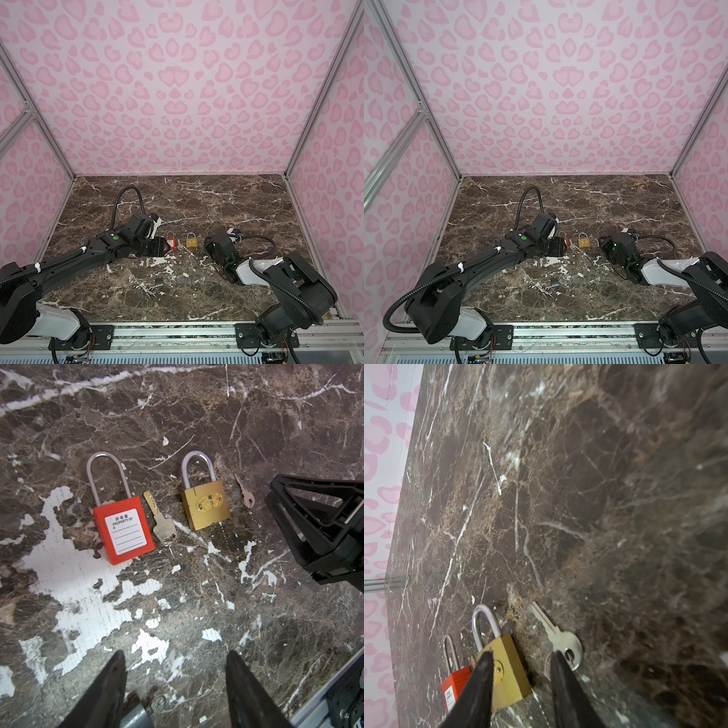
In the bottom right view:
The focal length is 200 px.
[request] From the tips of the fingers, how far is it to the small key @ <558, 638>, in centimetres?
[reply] 3.6 cm
